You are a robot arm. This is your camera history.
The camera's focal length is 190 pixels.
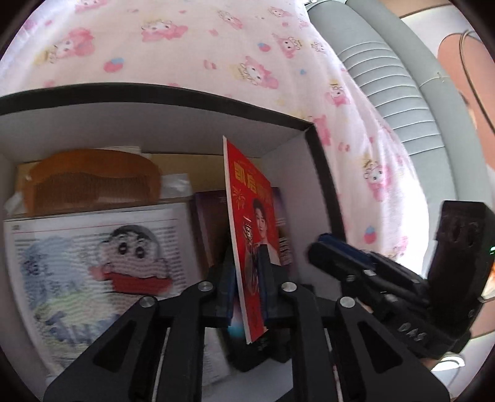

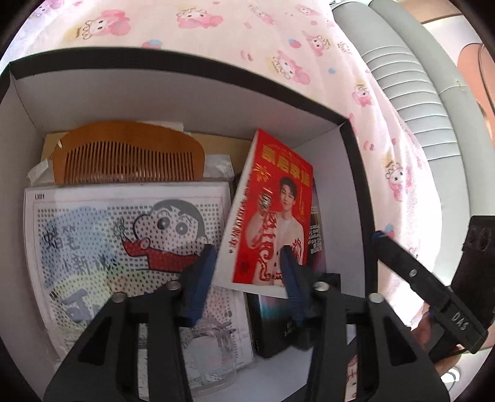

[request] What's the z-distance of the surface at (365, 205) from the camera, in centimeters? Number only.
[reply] 18.8
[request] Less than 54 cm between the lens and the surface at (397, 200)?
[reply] yes
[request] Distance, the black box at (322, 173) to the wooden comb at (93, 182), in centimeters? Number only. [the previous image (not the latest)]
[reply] 20.9
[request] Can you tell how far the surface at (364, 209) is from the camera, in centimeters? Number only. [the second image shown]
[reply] 19.0
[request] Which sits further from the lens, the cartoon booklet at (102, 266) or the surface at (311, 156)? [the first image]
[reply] surface at (311, 156)
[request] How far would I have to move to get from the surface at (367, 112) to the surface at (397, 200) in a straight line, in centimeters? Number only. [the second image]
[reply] 21.7
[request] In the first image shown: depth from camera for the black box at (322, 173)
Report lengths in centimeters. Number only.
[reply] 17.6
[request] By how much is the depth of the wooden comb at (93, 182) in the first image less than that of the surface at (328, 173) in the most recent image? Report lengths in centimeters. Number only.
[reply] 10.8
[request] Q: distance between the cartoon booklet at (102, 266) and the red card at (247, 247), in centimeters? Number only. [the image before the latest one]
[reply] 11.2
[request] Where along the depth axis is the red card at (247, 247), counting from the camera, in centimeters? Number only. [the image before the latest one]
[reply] 11.1
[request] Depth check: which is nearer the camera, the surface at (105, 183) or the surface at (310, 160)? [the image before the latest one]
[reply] surface at (105, 183)
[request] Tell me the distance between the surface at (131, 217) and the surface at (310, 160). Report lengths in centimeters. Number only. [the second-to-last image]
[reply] 17.5
